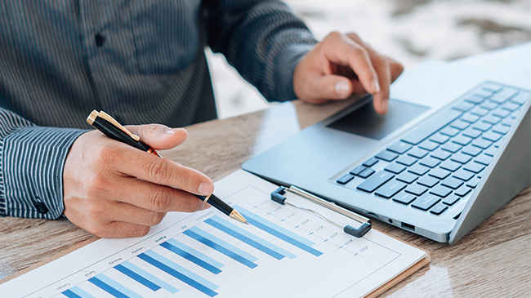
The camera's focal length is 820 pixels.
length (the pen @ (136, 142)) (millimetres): 140
